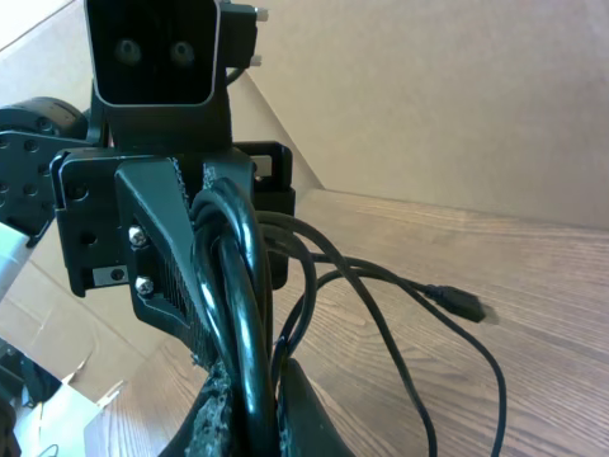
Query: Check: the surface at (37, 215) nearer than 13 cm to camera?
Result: No
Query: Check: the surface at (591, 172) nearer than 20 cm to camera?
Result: No
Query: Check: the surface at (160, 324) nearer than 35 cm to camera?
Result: Yes
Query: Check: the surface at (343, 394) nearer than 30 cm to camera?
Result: No
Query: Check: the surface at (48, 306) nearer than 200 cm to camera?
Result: Yes
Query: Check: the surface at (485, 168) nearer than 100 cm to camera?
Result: Yes
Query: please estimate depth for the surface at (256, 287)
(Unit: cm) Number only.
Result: 8.9
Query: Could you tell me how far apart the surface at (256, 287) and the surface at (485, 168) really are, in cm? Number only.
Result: 60.0
